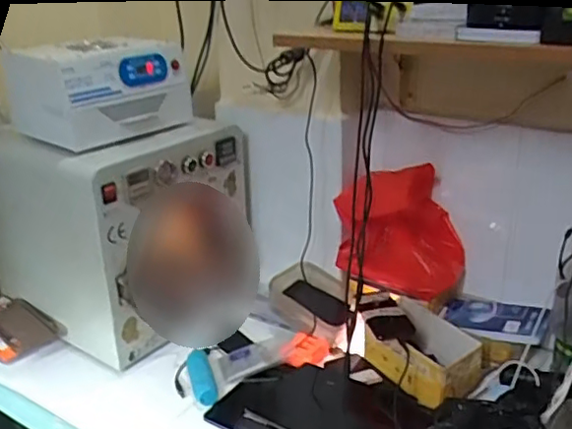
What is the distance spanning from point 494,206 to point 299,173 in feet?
1.363

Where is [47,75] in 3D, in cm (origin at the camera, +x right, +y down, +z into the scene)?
(-33.5, -19.6, 86.4)

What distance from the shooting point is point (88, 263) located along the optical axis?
93.0cm

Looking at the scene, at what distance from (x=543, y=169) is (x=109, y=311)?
74.0 cm

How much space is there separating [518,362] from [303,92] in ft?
1.771

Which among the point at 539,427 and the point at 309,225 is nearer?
the point at 539,427

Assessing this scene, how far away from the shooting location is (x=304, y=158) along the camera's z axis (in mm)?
989

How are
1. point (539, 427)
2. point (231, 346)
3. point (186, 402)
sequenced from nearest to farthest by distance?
point (539, 427), point (186, 402), point (231, 346)

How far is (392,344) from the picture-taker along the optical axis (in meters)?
0.936

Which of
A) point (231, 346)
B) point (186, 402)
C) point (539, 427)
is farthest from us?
point (231, 346)

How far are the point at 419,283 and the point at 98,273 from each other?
1.654ft

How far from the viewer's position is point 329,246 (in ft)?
3.629

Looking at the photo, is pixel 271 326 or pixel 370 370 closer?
pixel 370 370

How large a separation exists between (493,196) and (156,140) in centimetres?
62.0

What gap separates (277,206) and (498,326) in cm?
42.6

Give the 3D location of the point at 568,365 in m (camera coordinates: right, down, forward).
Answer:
(0.401, 0.215, 0.860)

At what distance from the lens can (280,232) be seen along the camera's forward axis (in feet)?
3.746

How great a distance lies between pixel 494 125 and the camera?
0.846m

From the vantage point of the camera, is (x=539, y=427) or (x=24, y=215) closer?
(x=539, y=427)

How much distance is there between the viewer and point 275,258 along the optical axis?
1183 millimetres

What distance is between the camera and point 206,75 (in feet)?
3.803

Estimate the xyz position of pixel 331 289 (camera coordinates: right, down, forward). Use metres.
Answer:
(0.082, 0.136, 1.101)

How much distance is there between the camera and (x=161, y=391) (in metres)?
0.964
